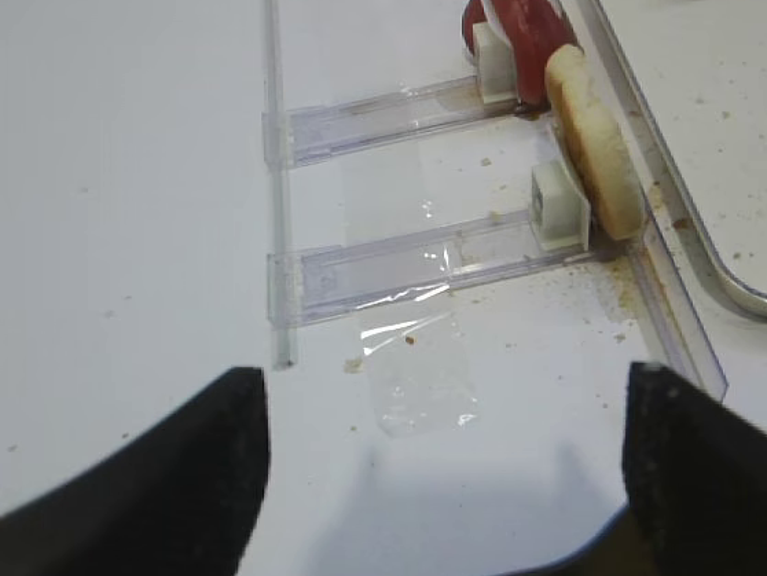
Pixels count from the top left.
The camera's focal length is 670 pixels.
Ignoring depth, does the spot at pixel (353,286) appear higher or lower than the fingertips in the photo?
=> Higher
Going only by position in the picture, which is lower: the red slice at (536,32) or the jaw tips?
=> The jaw tips
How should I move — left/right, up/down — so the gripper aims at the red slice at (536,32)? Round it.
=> Right: 5 cm and up: 5 cm
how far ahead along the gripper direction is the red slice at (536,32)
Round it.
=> Roughly 24 cm
